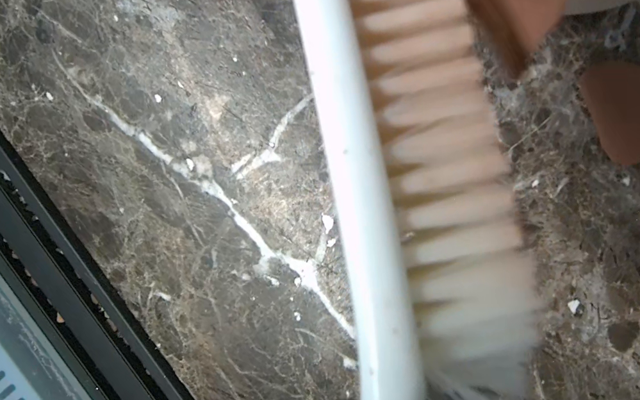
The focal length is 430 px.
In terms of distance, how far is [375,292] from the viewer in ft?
0.206

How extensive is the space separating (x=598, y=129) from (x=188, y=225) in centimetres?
23.6

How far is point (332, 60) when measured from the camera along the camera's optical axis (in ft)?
0.218

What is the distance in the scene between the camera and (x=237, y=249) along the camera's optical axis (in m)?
0.269

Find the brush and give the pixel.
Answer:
(431, 149)

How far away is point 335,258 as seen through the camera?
0.832ft

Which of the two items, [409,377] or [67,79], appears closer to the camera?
[409,377]

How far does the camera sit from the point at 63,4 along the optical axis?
10.49 inches

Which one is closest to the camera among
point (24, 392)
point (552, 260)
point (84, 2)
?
point (552, 260)

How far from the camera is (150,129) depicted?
0.268 m

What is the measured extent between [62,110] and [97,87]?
2.9cm

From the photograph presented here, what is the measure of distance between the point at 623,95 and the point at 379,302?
0.662 feet

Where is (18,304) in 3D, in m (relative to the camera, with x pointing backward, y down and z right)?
(-0.320, 0.063, -0.197)

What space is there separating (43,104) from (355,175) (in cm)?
28.4

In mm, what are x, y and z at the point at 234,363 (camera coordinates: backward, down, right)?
(-287, 95, -51)

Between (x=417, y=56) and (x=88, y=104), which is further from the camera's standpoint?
(x=88, y=104)

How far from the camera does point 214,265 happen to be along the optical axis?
0.276m

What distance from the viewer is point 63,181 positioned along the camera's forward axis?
0.293 meters
